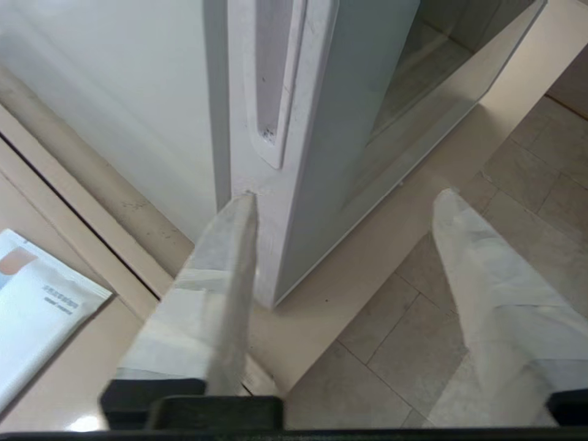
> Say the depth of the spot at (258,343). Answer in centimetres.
Approximately 29.5 centimetres.
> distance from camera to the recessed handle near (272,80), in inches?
Looks like 5.3 inches.
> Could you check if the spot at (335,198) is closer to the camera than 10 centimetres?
no
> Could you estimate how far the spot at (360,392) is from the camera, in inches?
About 45.4 inches.
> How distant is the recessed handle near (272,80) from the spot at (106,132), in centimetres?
~21.1 centimetres
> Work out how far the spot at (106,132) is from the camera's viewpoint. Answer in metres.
It's about 0.300 metres away.
